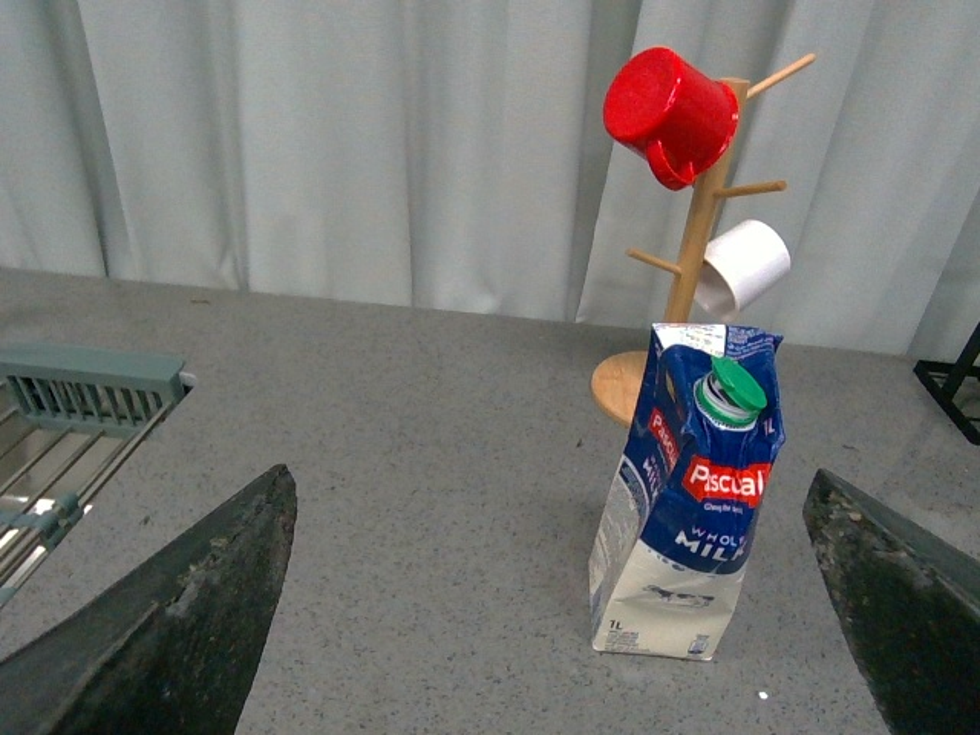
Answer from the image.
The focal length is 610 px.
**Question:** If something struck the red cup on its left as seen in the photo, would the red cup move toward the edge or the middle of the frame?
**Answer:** The edge

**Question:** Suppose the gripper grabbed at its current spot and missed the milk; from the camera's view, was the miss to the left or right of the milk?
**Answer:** Left

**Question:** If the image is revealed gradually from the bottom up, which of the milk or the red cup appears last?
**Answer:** The red cup

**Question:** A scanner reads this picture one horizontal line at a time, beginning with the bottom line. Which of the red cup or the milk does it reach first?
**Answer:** The milk

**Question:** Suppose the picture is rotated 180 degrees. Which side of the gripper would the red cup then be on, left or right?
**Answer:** Left

